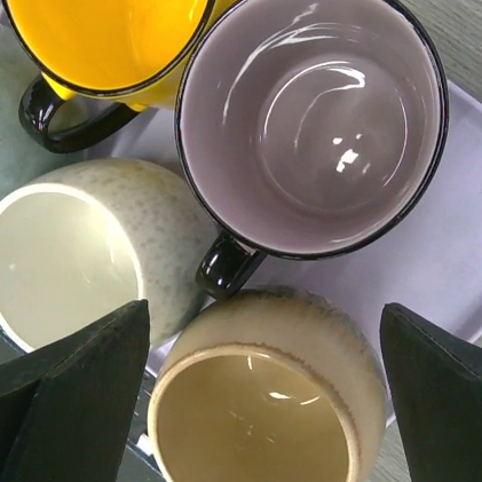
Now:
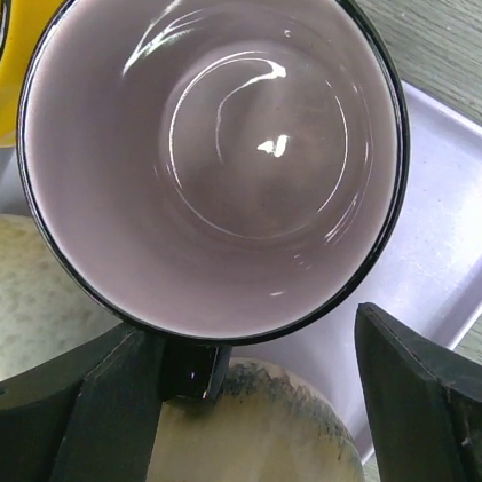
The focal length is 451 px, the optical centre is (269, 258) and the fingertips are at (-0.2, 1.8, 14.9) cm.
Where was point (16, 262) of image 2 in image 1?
[157, 191]
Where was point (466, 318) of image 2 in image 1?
out of view
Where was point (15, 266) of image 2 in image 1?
[156, 193]
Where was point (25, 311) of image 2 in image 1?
[161, 225]
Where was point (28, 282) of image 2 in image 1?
[164, 205]
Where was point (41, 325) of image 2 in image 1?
[170, 238]
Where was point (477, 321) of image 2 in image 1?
out of view
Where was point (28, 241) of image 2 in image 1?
[163, 178]
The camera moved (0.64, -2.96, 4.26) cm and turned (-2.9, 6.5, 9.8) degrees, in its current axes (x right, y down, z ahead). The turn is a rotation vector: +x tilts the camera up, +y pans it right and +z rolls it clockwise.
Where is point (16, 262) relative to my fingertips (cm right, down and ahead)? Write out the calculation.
In image 1: (157, 191)
Lens distortion: small
With the camera's turn undone = (157, 191) rotated by (2.9, -6.5, -9.8) degrees = (88, 190)
Shift in x = 88 − 16 = 72 px
Pixels from centre = 88 − 269 = -181 px
Depth = (focal length × move right − pixels from centre × move ahead) / shift = (451 × 0.64 − (-181) × 4.26) / 72 = (288.64 − (-771.06)) / 72 = 1059.7 / 72 = 14.7 cm
Right of the camera = (x − centre x) × depth / focal length = (16 − 269) × 14.7 / 451 = -8.2 cm
Down from the camera = (y − centre y) × depth / focal length = (262 − 258) × 14.7 / 451 = 0.1 cm
Offset = (right, down, depth) − fingertips = (-8.2, 0.1, 14.7) − (-0.2, 1.8, 14.9) = (-8.0, -1.7, -0.2) cm
Between the fingers? no
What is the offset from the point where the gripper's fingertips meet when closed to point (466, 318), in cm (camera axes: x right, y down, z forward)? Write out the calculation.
In image 1: out of view, so can't triangulate
Depth by eye ≈ 18.3 cm
Right of the camera = (x − centre x) × depth / focal length = (466 − 269) × 18.3 / 451 = 8.0 cm
Down from the camera = (y − centre y) × depth / focal length = (318 − 258) × 18.3 / 451 = 2.4 cm
Offset = (right, down, depth) − fingertips = (8.0, 2.4, 18.3) − (-0.2, 1.8, 14.9) = (8.2, 0.6, 3.4) cm
Between the fingers? no
